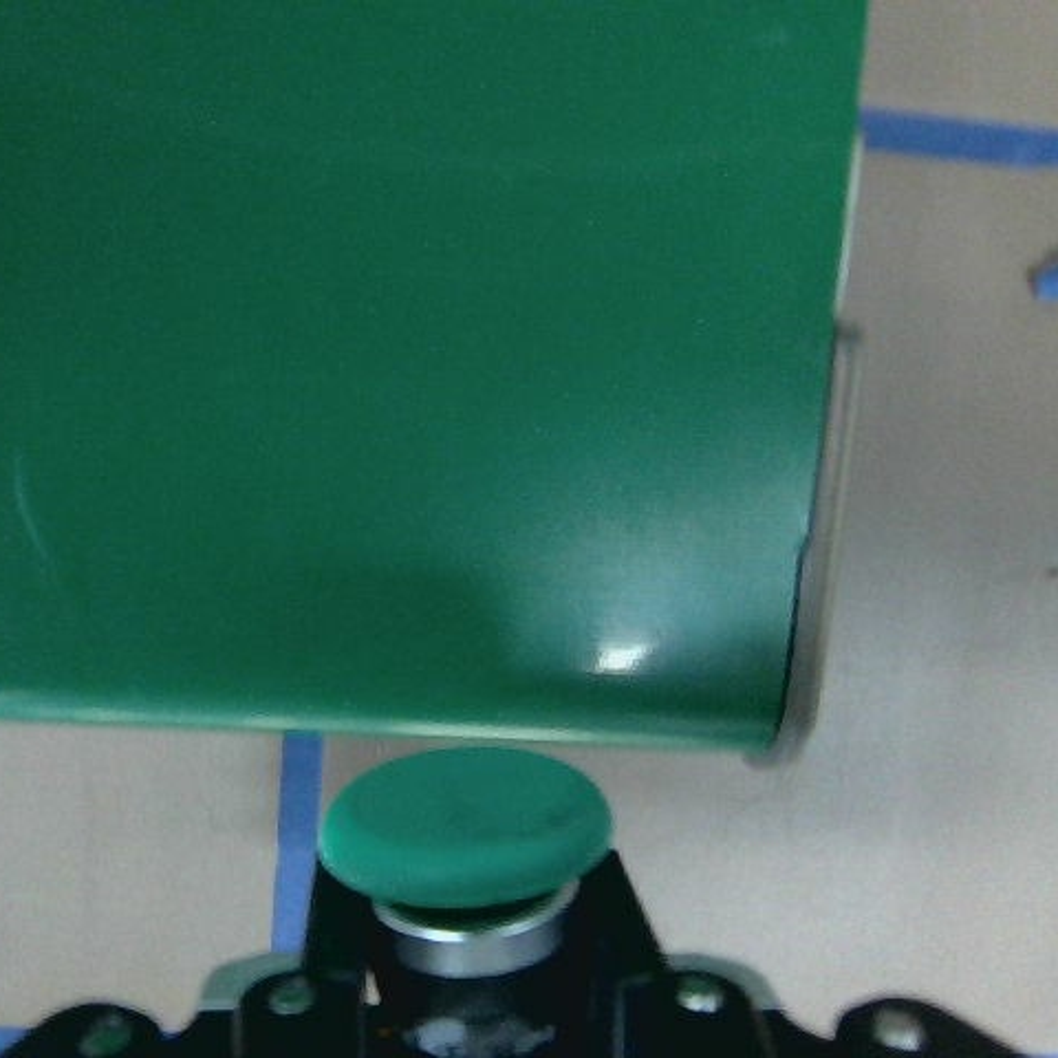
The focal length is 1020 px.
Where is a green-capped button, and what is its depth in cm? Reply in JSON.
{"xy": [444, 827], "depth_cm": 14.1}
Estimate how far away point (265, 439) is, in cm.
17.1
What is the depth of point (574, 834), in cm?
14.0
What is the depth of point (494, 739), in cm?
18.3
